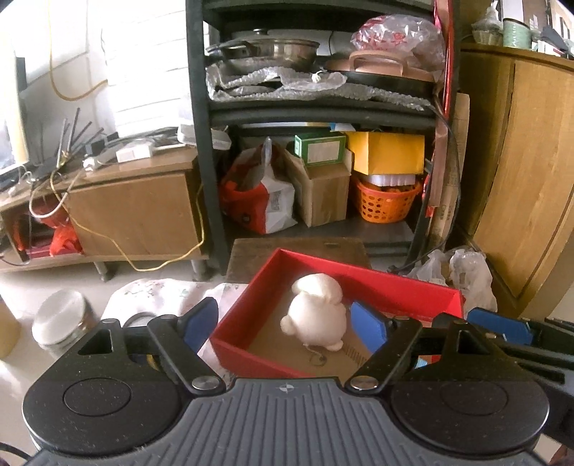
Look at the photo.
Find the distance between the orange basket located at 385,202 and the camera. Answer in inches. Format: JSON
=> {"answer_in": 29}
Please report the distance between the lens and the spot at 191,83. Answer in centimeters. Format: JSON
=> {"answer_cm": 44}
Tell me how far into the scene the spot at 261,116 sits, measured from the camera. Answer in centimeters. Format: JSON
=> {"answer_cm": 50}
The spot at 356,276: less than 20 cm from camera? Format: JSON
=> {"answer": false}
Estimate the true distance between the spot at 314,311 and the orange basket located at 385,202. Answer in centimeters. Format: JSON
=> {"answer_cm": 52}
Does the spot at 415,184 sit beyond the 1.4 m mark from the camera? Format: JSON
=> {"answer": false}
